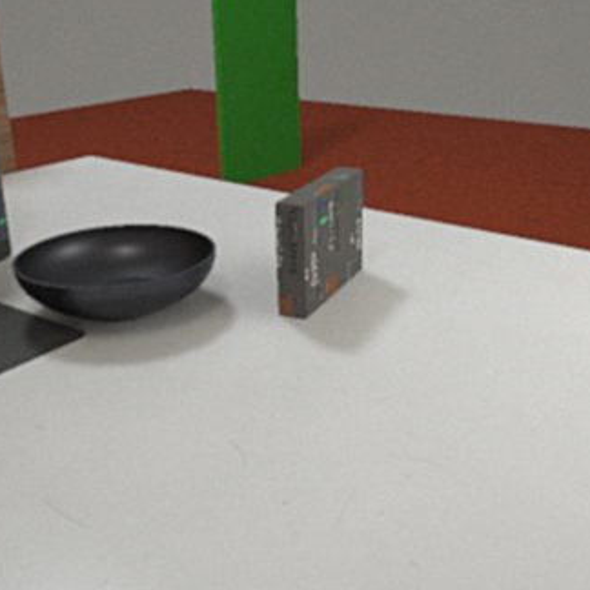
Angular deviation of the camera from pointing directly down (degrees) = 68°
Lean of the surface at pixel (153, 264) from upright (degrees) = 54°
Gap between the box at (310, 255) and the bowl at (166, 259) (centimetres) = 4.3cm
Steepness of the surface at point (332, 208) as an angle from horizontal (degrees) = 90°
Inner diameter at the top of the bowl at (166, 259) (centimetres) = 12.5cm
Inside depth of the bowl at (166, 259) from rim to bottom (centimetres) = 3.1cm
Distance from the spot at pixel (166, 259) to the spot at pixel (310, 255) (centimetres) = 12.6cm
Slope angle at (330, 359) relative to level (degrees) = 0°
